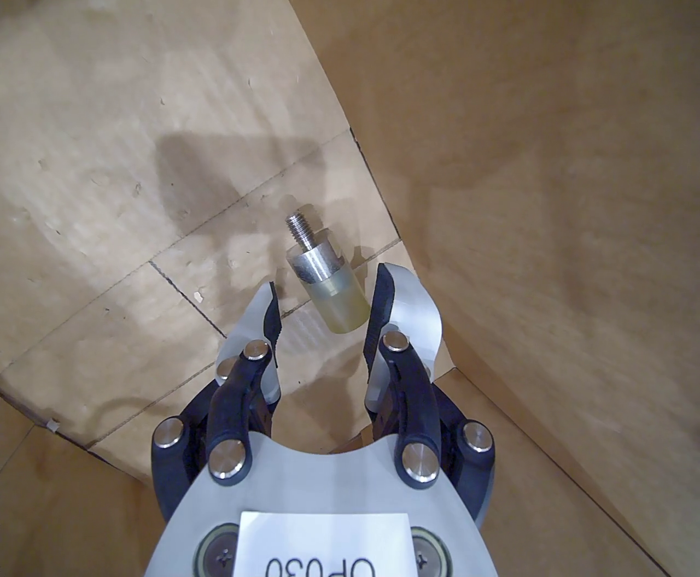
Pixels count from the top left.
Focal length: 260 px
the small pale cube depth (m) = No small pale cube visible.
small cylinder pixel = 328,289
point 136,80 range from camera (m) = 0.09
